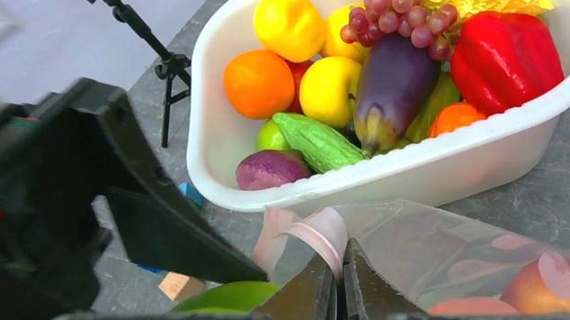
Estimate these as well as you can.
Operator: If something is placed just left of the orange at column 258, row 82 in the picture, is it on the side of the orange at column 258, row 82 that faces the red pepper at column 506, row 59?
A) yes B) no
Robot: B
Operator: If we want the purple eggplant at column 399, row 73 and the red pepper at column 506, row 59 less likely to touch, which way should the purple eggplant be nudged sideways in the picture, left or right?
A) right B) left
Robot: B
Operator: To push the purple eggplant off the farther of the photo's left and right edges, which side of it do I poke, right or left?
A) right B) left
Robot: A
